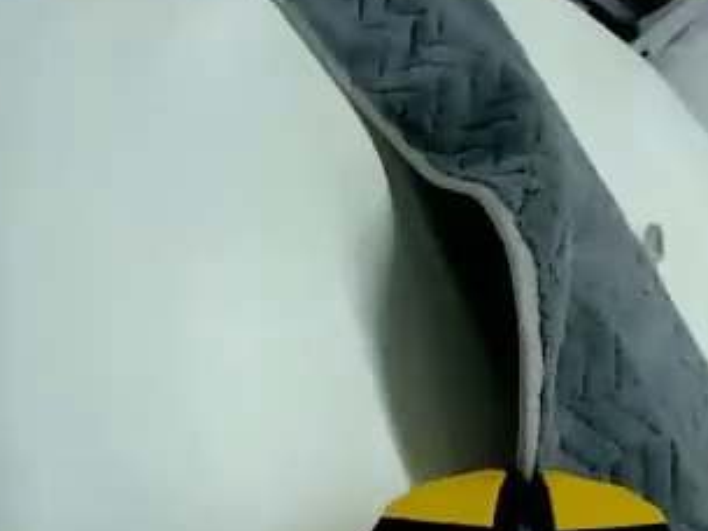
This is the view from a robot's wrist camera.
Check whether the point at 366,301 lies at a greater depth than the point at 692,275. Yes or no?
no
Do you think the point at 574,515 or the point at 215,504 is closer to the camera?
the point at 574,515
The point at 588,82 or the point at 131,506: which one is nearer the camera?
the point at 131,506
How far away does the point at 215,105 sit from the point where this was shot?
approximately 17.1 cm
